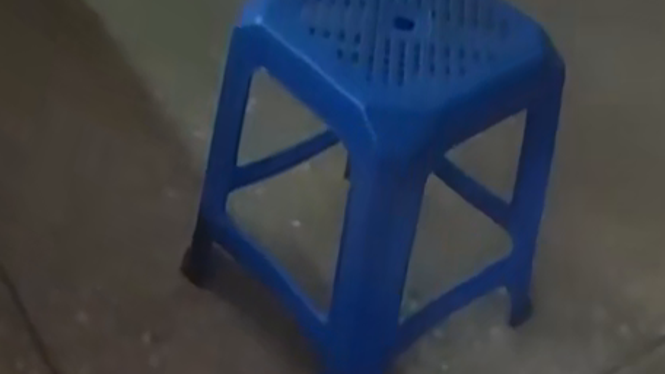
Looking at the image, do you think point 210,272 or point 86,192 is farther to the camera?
point 86,192

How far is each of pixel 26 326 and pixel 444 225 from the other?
56.9cm

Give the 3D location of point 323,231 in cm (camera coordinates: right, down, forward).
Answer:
(-1.4, 6.8, 141.1)

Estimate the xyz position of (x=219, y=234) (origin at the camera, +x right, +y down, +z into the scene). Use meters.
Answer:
(-0.144, 0.060, 1.177)

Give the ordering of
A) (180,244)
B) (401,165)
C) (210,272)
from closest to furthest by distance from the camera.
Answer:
(401,165), (210,272), (180,244)

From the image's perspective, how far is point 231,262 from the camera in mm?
1168

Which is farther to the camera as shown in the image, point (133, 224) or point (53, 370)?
point (133, 224)

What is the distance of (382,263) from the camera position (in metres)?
1.05

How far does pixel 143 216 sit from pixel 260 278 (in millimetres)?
342

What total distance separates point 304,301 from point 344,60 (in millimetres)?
289

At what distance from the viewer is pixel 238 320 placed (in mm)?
1168

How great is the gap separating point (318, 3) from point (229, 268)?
36.1 centimetres

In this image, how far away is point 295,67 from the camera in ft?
3.16

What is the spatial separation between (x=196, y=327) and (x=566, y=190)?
565mm

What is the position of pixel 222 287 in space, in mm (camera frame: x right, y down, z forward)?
(-142, 129, 1196)

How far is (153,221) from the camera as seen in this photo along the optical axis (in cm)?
139.6

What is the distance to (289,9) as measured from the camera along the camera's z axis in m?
1.00

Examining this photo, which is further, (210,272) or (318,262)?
(318,262)

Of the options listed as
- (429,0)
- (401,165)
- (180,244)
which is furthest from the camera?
(180,244)

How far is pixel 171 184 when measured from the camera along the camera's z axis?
1374mm

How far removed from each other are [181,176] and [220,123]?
0.21 meters

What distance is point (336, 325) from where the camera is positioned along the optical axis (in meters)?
1.08

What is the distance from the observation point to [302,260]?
4.709ft
